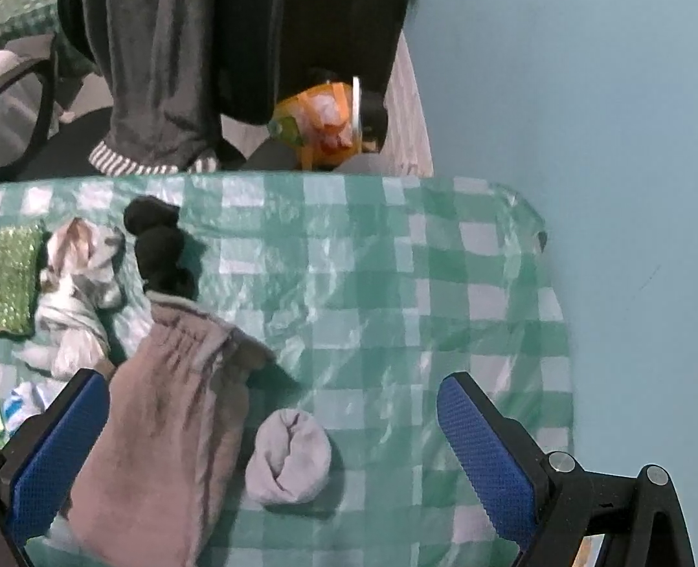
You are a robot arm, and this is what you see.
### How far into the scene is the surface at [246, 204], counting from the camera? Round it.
32 cm.

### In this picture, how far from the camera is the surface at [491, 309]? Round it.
32 cm.

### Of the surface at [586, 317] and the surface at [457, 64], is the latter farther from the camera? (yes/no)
Yes.

